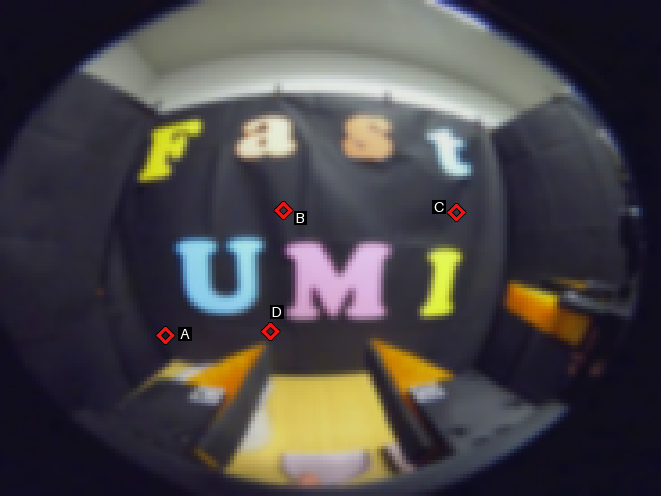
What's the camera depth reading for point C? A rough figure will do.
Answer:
~66 cm
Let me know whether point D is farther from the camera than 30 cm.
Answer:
yes
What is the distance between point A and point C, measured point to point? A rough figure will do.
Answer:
~120 cm
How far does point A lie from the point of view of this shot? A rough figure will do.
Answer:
~62 cm
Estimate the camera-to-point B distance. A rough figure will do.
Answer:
~62 cm
